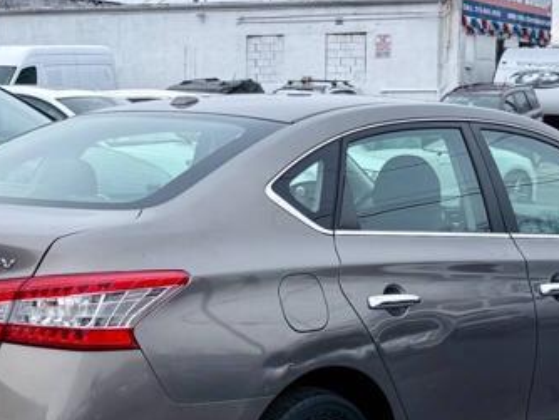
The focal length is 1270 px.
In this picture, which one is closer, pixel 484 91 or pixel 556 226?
pixel 556 226

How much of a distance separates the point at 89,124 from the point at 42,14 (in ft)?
103

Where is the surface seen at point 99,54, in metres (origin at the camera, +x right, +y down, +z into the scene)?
(-3.61, -3.12, 25.53)

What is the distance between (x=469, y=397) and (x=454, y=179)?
32.4 inches

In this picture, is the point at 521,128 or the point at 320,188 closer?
the point at 320,188

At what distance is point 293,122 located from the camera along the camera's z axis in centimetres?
438

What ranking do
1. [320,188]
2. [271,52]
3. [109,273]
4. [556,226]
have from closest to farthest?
[109,273] < [320,188] < [556,226] < [271,52]

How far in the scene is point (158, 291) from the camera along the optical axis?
3565 mm

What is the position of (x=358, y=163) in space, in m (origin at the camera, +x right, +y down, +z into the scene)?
(0.28, -0.16, 4.43)

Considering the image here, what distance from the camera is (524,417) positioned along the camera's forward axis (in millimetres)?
4800

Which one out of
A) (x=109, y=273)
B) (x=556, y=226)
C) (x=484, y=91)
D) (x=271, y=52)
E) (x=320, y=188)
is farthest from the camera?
(x=271, y=52)

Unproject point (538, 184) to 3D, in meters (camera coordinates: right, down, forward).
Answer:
(1.05, -0.10, 5.20)

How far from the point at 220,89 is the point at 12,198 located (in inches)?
747

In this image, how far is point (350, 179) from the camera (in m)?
4.35

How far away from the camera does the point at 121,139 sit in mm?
4533

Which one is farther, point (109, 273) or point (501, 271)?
point (501, 271)

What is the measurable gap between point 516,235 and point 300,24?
28.3 meters

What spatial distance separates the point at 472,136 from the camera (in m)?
4.93

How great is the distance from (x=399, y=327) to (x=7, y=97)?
6.20 m

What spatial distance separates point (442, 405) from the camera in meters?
4.41

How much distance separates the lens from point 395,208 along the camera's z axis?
176 inches

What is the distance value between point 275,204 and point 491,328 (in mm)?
1037

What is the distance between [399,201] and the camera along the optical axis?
177 inches
